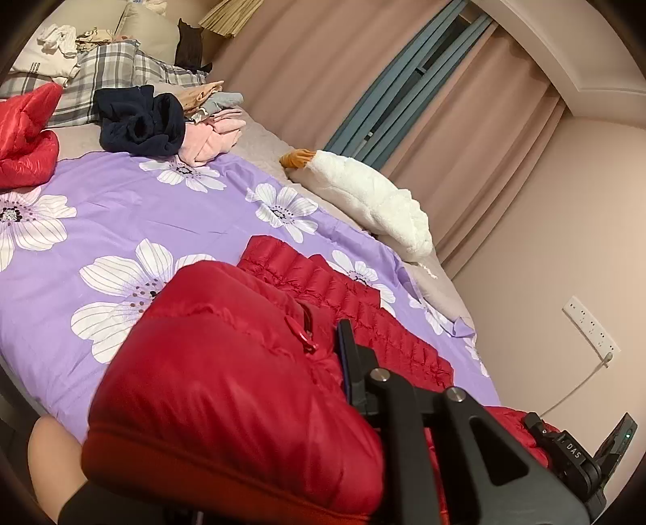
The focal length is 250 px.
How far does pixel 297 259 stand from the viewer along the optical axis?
16.6 centimetres

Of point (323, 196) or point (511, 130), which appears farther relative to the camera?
point (511, 130)

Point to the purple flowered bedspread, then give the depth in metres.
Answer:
[121, 210], 0.306 metres

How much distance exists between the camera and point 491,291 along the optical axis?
125.8 centimetres

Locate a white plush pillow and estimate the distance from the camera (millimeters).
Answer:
(372,202), 766 millimeters

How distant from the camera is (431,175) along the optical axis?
1360 millimetres

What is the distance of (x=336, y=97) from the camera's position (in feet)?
4.004

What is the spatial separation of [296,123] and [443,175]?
953 mm

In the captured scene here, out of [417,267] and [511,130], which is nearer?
[417,267]

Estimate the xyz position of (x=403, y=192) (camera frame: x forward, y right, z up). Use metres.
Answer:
(0.818, 0.278, 0.254)

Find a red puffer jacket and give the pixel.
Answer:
[242, 384]

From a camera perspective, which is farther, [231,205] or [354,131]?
[354,131]

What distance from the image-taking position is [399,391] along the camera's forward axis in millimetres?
69

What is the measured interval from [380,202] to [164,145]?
0.650m

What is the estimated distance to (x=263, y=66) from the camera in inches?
44.70

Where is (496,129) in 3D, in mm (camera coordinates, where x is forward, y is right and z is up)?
(1182, 1157, 908)

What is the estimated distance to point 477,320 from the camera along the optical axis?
1245 millimetres

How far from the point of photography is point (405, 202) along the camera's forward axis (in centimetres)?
81.3

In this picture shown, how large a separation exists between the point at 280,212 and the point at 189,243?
0.359 metres

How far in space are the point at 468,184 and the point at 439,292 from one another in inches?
38.87
